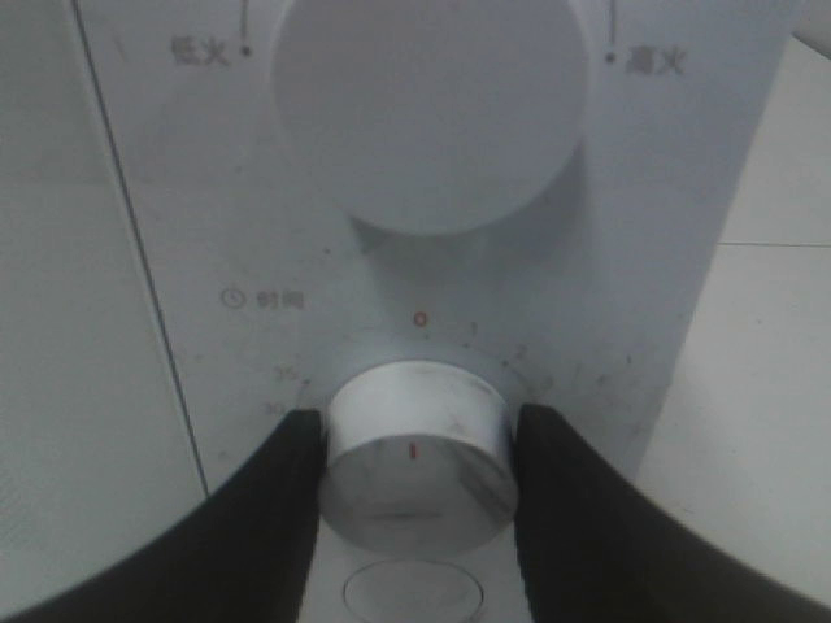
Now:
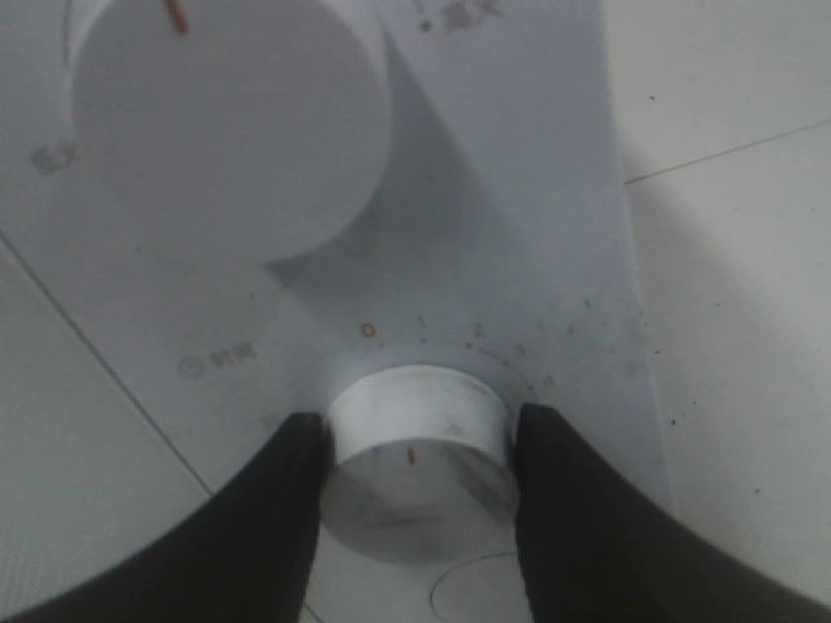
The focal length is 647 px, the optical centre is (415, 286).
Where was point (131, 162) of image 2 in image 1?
[314, 93]
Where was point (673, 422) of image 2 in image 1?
hidden
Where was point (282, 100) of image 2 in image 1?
[488, 88]
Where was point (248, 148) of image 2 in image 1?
[433, 121]
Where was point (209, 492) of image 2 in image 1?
[188, 425]
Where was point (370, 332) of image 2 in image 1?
[421, 322]
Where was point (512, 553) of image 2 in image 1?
[449, 563]
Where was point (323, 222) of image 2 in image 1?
[463, 213]
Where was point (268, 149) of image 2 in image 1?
[450, 128]
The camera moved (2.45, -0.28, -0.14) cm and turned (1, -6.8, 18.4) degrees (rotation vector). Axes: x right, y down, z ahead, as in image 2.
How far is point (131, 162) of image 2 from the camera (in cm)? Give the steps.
Match in image 1: (314, 93)
Lens distortion: small
Without the rotation = (314, 93) rotated by (-1, 6.8, -18.4) degrees = (338, 137)
Disparity in x = 338 - 131 = 207 px
Pixels from centre = 338 - 415 = -77 px
Depth = (focal length * move right - pixels from centre * move ahead) / disparity = (647 * 2.45 - (-77) * (-0.14)) / 207 = (1585.15 - 10.78) / 207 = 1574.37 / 207 = 7.6 cm
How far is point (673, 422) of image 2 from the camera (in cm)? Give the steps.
Match in image 1: hidden, so can't triangulate
Depth by eye ~ 24.5 cm
